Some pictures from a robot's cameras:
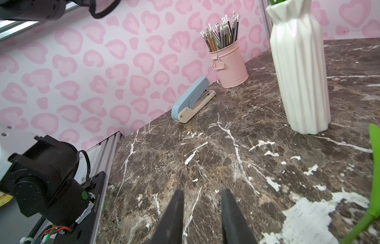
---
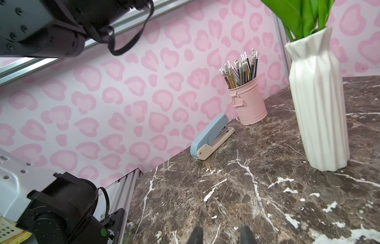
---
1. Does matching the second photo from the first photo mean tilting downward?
no
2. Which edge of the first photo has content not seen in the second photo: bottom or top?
bottom
